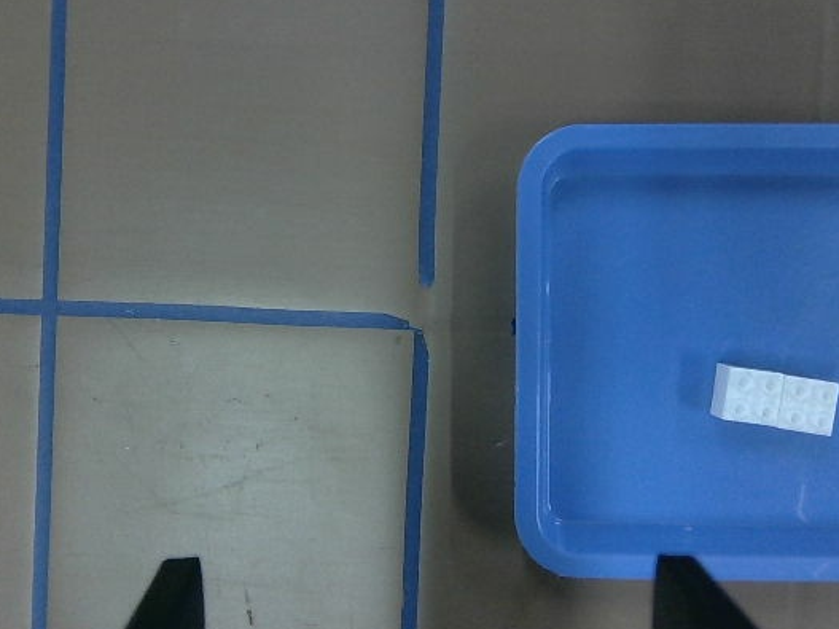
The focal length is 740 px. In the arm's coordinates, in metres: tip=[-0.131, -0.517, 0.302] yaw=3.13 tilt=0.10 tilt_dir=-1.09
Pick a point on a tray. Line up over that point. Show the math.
Tray: pixel (680, 249)
Where the gripper would land: (417, 378)
Gap right in the picture ≈ 0.164 m
Gap up in the picture ≈ 0.081 m
Picture right, in the arm's axes = (cos(yaw), sin(yaw)) = (cos(3.13), sin(3.13)) = (-1.000, 0.012)
Picture up, in the arm's axes = (-sin(yaw), cos(yaw)) = (-0.012, -1.000)
Move = gap right × picture right + gap up × picture up = 0.164 × (-1.000, 0.012) + 0.081 × (-0.012, -1.000) = (-0.165, -0.079) m
Target = tip + move = (-0.131, -0.517) + (-0.165, -0.079) = (-0.296, -0.596) m
Distance to move = √((-0.165)² + (-0.079)²) = 0.183 m
Lined up already (within 0.02 m)? 0.183 ≥ 0.02, so no
